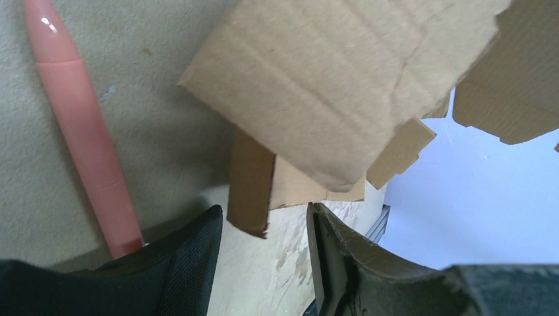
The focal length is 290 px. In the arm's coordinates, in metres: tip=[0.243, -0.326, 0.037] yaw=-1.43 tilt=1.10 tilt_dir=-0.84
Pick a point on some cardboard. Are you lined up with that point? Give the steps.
Cardboard: at (319, 72)
Going straight down, the gripper lands at: (269, 206)
Error right in the picture ≈ -0.042 m (measured in the arm's xy plane; from this camera angle, the point appears right of the landing spot)
Error up in the picture ≈ 0.069 m
Picture right, in the arm's axes = (cos(yaw), sin(yaw)) = (cos(-1.43), sin(-1.43)) = (0.140, -0.990)
Picture up, in the arm's axes = (-sin(yaw), cos(yaw)) = (0.990, 0.140)
Move = error right * picture right + error up * picture up = -0.042 * (0.140, -0.990) + 0.069 * (0.990, 0.140) = (0.062, 0.051) m
Goal = tip + move = (0.243, -0.326) + (0.062, 0.051) = (0.305, -0.275) m
Distance to move = sqrt(0.062^2 + 0.051^2) = 0.080 m
Lined up (within 0.02 m)? 0.080 >= 0.02, so no
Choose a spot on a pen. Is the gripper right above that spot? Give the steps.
Pen: at (60, 65)
Going straight down, the gripper lands at: (269, 206)
Error right in the picture ≈ -0.073 m
Error up in the picture ≈ 0.070 m
Picture right, in the arm's axes = (cos(yaw), sin(yaw)) = (cos(-1.43), sin(-1.43)) = (0.140, -0.990)
Picture up, in the arm's axes = (-sin(yaw), cos(yaw)) = (0.990, 0.140)
Move = error right * picture right + error up * picture up = -0.073 * (0.140, -0.990) + 0.070 * (0.990, 0.140) = (0.059, 0.082) m
Goal = tip + move = (0.243, -0.326) + (0.059, 0.082) = (0.302, -0.244) m
Distance to move = sqrt(0.059^2 + 0.082^2) = 0.101 m
Lined up (within 0.02 m)? 0.101 >= 0.02, so no
